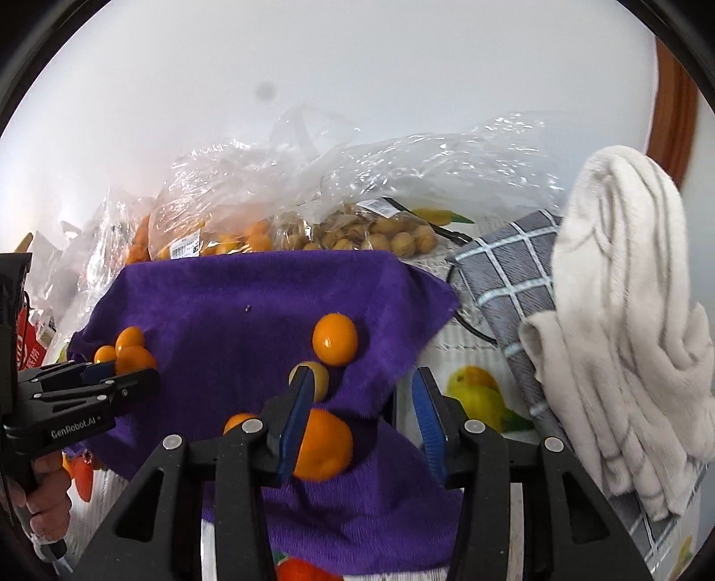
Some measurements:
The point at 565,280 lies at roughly 0.167 m from the camera.
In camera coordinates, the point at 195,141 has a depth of 0.266 m.
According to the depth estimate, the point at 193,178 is 0.252 m from the camera.
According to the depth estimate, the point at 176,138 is 0.259 m from the camera.
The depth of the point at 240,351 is 0.202 m.
